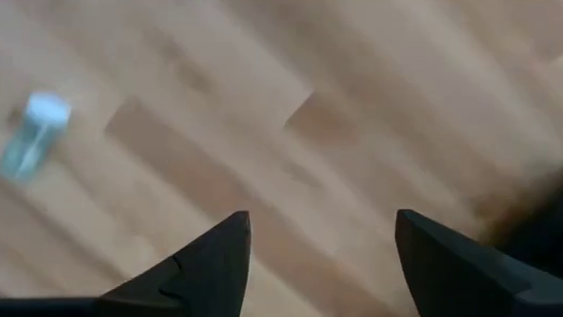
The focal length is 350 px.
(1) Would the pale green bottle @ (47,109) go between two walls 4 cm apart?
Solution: yes
